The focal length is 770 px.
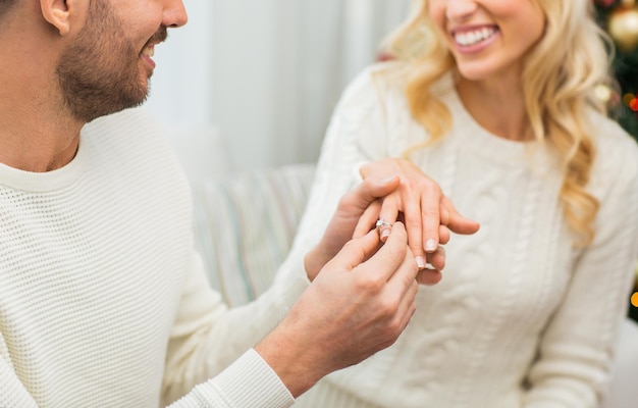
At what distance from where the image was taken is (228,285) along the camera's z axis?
1808mm

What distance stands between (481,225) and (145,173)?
2.20 ft

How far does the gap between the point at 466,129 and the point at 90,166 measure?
2.57 ft

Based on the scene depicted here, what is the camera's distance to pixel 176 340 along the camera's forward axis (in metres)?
1.34

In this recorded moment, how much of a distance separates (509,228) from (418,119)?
284 millimetres

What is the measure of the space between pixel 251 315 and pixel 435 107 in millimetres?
591

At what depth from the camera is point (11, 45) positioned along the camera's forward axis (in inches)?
36.8

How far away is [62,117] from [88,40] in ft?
0.35

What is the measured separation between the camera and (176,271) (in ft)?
4.07

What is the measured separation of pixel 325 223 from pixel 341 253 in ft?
1.17

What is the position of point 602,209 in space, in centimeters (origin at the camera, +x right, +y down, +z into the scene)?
(56, 1, 154)

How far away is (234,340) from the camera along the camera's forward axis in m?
1.30

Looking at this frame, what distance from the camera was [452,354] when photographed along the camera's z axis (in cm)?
151

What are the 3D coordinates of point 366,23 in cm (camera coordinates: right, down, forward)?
(17, -63, 271)

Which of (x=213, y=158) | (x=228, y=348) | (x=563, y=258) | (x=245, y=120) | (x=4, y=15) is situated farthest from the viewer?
(x=245, y=120)

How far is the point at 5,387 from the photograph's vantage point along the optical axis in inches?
34.8

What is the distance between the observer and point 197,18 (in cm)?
228

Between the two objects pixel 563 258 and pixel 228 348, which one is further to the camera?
pixel 563 258

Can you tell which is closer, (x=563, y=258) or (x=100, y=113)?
(x=100, y=113)

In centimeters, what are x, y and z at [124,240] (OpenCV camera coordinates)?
(-29, 5, 114)

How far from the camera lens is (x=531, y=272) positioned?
1.51 m

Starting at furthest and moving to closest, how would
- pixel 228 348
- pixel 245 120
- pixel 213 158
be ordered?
pixel 245 120, pixel 213 158, pixel 228 348

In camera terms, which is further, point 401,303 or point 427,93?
point 427,93
